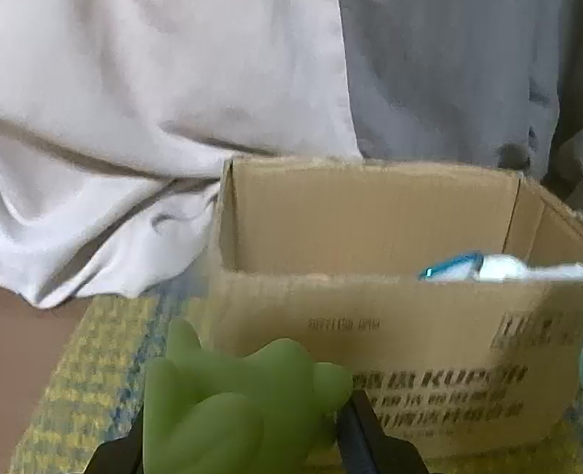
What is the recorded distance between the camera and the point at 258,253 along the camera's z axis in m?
0.344

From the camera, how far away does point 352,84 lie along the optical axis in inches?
18.33

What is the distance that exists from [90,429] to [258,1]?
0.367 meters

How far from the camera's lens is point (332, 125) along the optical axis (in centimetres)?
47.6

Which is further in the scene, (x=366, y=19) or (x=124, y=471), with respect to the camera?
(x=366, y=19)

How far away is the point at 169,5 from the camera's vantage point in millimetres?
350

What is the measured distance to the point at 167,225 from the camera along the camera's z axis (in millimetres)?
449

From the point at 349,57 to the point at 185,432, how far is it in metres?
0.447

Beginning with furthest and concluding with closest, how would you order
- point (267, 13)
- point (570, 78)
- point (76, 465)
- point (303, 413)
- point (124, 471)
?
point (570, 78) → point (267, 13) → point (76, 465) → point (303, 413) → point (124, 471)

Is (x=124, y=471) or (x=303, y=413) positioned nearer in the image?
(x=124, y=471)

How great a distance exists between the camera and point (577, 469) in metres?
0.249

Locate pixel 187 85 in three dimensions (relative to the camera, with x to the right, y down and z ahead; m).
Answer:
(-0.094, -0.144, 0.396)

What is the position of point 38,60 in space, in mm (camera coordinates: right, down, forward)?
(-193, -145, 292)

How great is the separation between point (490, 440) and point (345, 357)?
0.470 feet

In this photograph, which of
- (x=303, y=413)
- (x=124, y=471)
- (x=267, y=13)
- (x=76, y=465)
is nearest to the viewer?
(x=124, y=471)

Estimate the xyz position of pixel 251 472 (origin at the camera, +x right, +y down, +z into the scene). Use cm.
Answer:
(-0.7, 4.5, 7.8)

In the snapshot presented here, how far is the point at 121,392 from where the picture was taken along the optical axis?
1.015 ft

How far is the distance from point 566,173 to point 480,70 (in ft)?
0.545

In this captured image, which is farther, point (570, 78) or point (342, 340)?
point (570, 78)

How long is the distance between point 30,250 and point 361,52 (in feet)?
1.244

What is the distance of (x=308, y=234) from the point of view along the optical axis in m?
0.339

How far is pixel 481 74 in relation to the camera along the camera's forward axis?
1.249 ft

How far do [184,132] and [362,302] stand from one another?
31.2 centimetres
